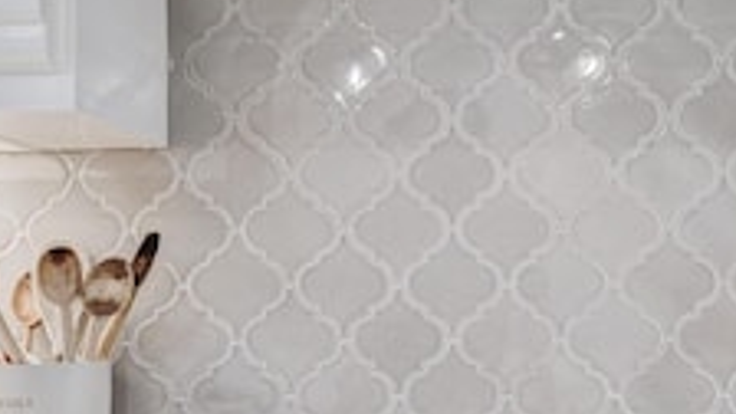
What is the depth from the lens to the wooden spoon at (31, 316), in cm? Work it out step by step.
Edges: (18, 276), (41, 361)
Actual size parallel to the image plane ≈ 9.6 cm
Size in pixels = √((41 − 18)² + (361 − 276)²) = 88 px
Focal length ≈ 1080 px
Distance = focal length × actual size ÷ size in pixels = 1080 × 9.6 ÷ 88 = 117.8 cm
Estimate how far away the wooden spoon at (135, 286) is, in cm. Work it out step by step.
Edges: (157, 231), (96, 357)
Actual size parallel to the image plane ≈ 15.3 cm
Size in pixels = √((157 − 96)² + (357 − 231)²) = 140 px
Distance = focal length × actual size ÷ size in pixels = 1080 × 15.3 ÷ 140 = 118.0 cm
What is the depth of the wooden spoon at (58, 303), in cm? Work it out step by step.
Edges: (58, 245), (58, 360)
Actual size parallel to the image plane ≈ 12.5 cm
Size in pixels = 360 − 245 = 115 px
Distance = focal length × actual size ÷ size in pixels = 1080 × 12.5 ÷ 115 = 117.4 cm
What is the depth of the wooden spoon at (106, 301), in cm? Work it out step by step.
Edges: (108, 256), (92, 357)
Actual size parallel to the image plane ≈ 11.1 cm
Size in pixels = √((108 − 92)² + (357 − 256)²) = 102 px
Distance = focal length × actual size ÷ size in pixels = 1080 × 11.1 ÷ 102 = 117.5 cm
